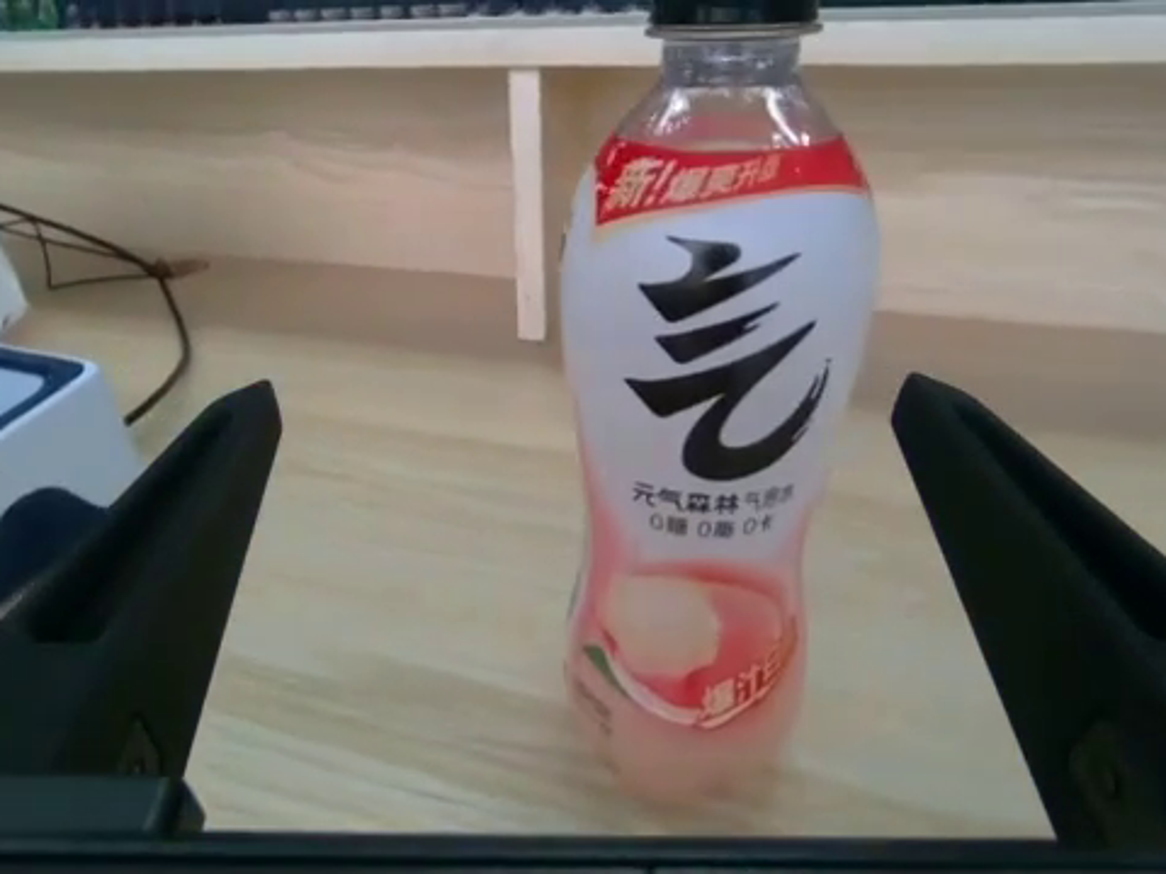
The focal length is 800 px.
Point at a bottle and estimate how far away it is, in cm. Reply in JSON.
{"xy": [717, 292], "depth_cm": 14.2}
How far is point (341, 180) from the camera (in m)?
0.624
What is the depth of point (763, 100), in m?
0.144
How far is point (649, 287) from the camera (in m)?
0.145
